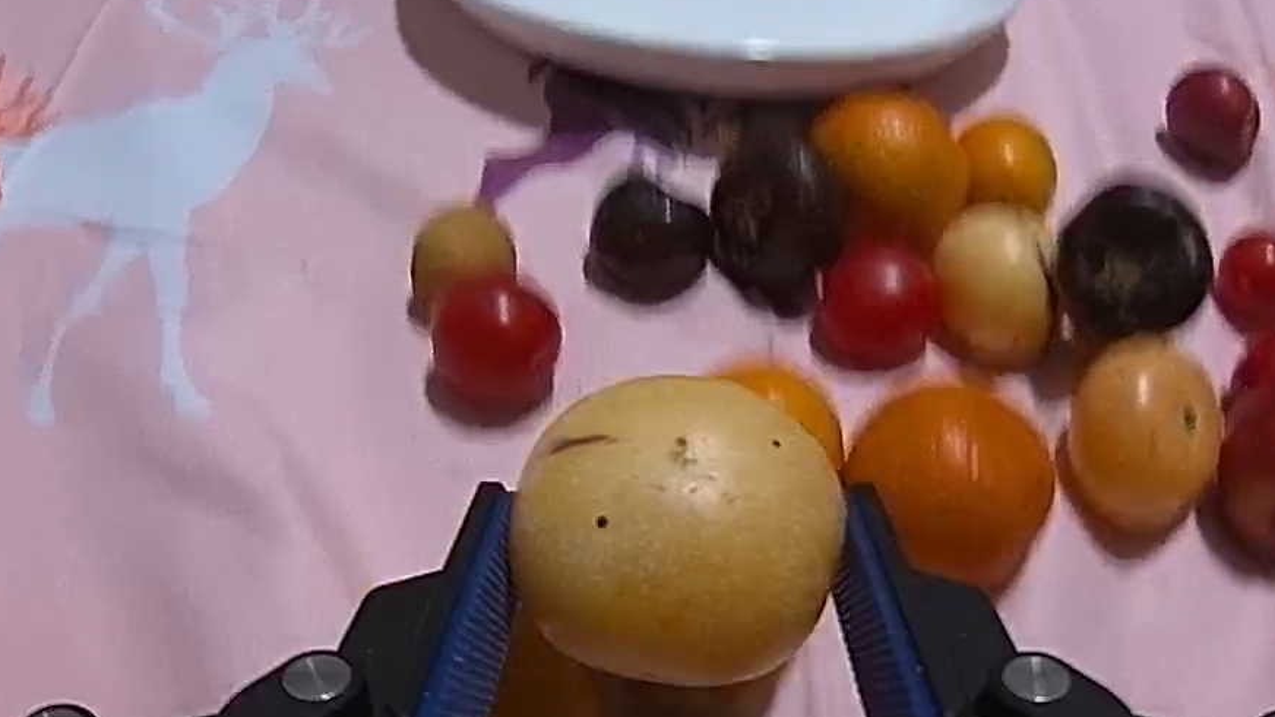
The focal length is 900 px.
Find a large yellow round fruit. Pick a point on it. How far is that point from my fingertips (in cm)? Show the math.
Where the fingertips would meet: pixel (672, 521), depth ≈ 13.1 cm
Large yellow round fruit: pixel (686, 517), depth ≈ 10.0 cm
Ahead = object depth - fingertip depth = 10.0 - 13.1 = -3.1 cm
Right of the fingertips ≈ 0.2 cm
Down from the fingertips ≈ -0.9 cm
Total distance = √(ahead² + right² + down²) = √((-3.1)² + 0.2² + (-0.9)²) = 3.2 cm
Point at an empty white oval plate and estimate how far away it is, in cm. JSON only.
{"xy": [717, 53], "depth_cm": 26.3}
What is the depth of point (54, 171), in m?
0.254
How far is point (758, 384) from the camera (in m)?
0.179
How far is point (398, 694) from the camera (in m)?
0.073
